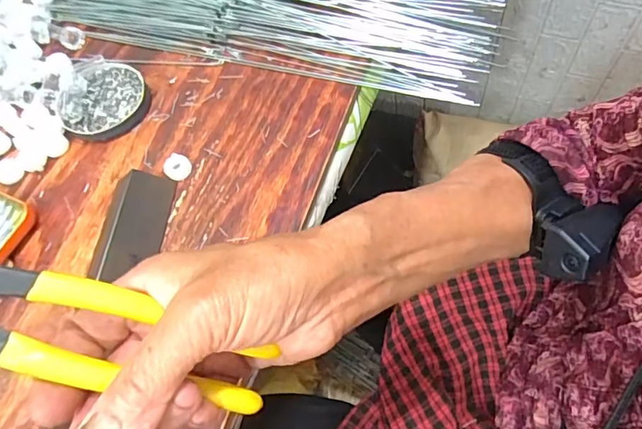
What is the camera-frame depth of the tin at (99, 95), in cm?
46.4
